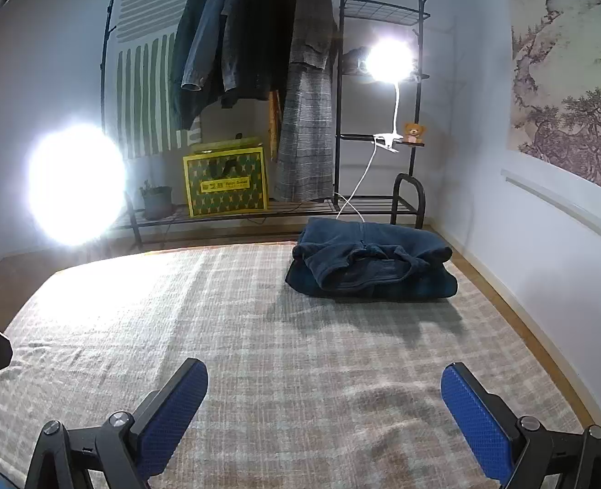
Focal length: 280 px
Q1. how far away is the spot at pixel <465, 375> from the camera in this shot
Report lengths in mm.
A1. 88

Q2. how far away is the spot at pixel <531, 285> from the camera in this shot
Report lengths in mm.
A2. 853

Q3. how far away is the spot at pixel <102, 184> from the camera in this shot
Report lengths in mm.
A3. 767

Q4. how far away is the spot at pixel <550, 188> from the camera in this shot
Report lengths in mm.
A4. 719

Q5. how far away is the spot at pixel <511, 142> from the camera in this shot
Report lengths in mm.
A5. 919

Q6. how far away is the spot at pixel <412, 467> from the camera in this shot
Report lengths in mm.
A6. 217

